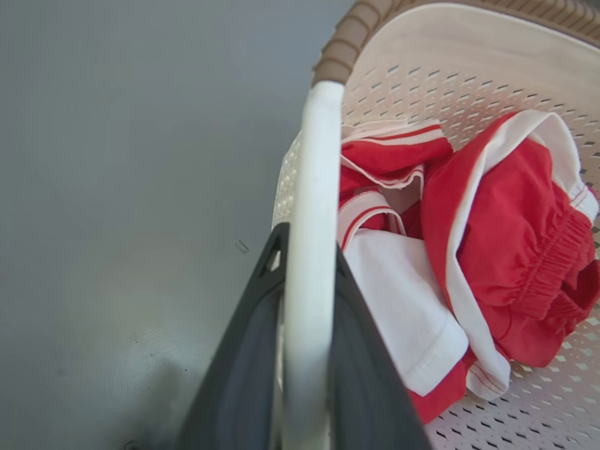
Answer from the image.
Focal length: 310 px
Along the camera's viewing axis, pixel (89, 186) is 209 millimetres out.
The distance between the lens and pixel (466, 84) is 170 millimetres.
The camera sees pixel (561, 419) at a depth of 183 millimetres.
